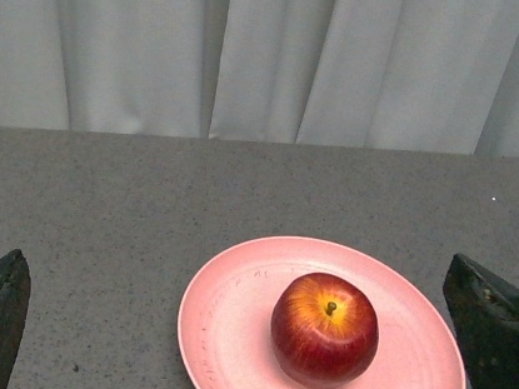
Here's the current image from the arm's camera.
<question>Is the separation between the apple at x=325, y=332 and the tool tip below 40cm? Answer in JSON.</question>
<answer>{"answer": true}</answer>
